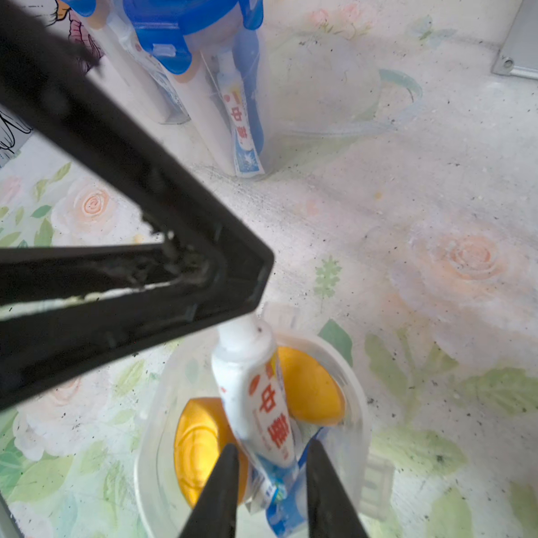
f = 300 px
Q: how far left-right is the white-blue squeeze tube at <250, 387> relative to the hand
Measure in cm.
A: left: 0.6 cm
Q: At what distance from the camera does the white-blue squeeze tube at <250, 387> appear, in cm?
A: 8.8 cm
